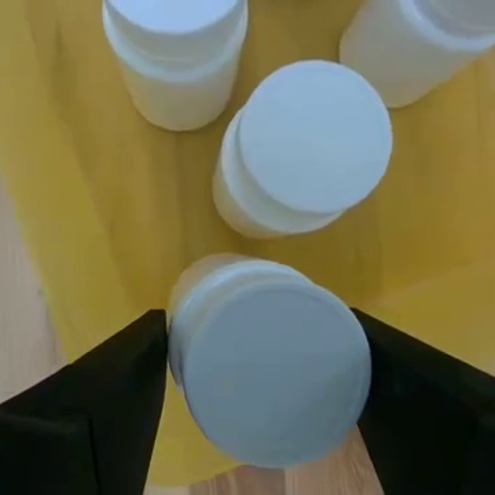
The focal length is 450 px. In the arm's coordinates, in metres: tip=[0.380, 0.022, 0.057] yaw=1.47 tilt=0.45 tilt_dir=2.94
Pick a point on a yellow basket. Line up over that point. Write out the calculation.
Yellow basket: pixel (492, 249)
Spot straight below the gripper: (257, 330)
Gap right in the image ~ 0.104 m
Gap up in the image ~ 0.027 m
Image right, in the arm's axes = (cos(yaw), sin(yaw)) = (cos(1.47), sin(1.47)) = (0.101, 0.995)
Image up, in the arm's axes = (-sin(yaw), cos(yaw)) = (-0.995, 0.101)
Move = gap right * image right + gap up * image up = 0.104 * (0.101, 0.995) + 0.027 * (-0.995, 0.101) = (-0.016, 0.106) m
Target = tip + move = (0.380, 0.022) + (-0.016, 0.106) = (0.364, 0.128) m
Length of the move = sqrt((-0.016)**2 + 0.106**2) = 0.107 m
Lined up to begin with (within 0.02 m)? 0.107 >= 0.02, so no
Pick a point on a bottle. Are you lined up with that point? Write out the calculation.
Bottle: pixel (410, 39)
Spot straight below the gripper: (257, 330)
Gap right in the image ~ 0.048 m
Gap up in the image ~ 0.084 m
Image right, in the arm's axes = (cos(yaw), sin(yaw)) = (cos(1.47), sin(1.47)) = (0.101, 0.995)
Image up, in the arm's axes = (-sin(yaw), cos(yaw)) = (-0.995, 0.101)
Move = gap right * image right + gap up * image up = 0.048 * (0.101, 0.995) + 0.084 * (-0.995, 0.101) = (-0.079, 0.056) m
Target = tip + move = (0.380, 0.022) + (-0.079, 0.056) = (0.301, 0.078) m
Length of the move = sqrt((-0.079)**2 + 0.056**2) = 0.097 m
Lined up (within 0.02 m)? 0.097 >= 0.02, so no
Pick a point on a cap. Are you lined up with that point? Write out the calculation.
Cap: pixel (315, 136)
Spot straight below the gripper: (257, 330)
Gap right in the image ~ 0.012 m
Gap up in the image ~ 0.044 m
Image right, in the arm's axes = (cos(yaw), sin(yaw)) = (cos(1.47), sin(1.47)) = (0.101, 0.995)
Image up, in the arm's axes = (-sin(yaw), cos(yaw)) = (-0.995, 0.101)
Move = gap right * image right + gap up * image up = 0.012 * (0.101, 0.995) + 0.044 * (-0.995, 0.101) = (-0.043, 0.016) m
Target = tip + move = (0.380, 0.022) + (-0.043, 0.016) = (0.337, 0.038) m
Length of the move = sqrt((-0.043)**2 + 0.016**2) = 0.046 m
Lined up (within 0.02 m)? 0.046 >= 0.02, so no
